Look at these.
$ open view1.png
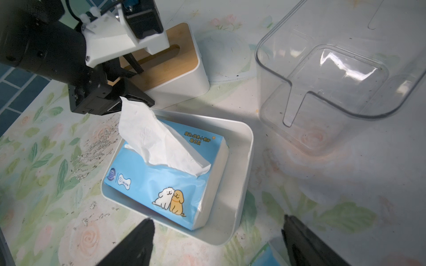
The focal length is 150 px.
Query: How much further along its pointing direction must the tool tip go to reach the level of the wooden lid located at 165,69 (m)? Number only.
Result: 0.187
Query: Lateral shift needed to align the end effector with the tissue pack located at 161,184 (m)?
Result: left: 0.062
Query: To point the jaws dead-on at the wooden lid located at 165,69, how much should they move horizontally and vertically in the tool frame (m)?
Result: left: 0.078; up: 0.073
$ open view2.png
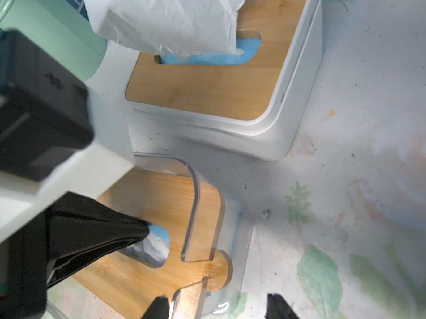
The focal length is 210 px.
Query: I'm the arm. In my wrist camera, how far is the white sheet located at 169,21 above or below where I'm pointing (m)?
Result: up: 0.120
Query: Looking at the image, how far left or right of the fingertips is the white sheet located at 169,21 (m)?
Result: left: 0.034
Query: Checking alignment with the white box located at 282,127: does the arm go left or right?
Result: right
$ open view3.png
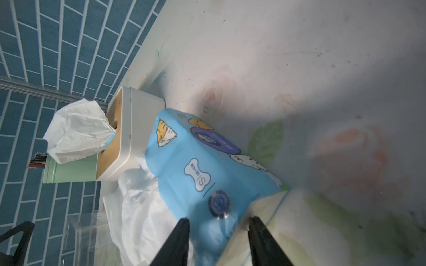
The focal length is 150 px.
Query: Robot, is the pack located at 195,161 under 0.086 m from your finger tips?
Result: yes
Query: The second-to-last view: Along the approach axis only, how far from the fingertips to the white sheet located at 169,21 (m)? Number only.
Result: 0.129
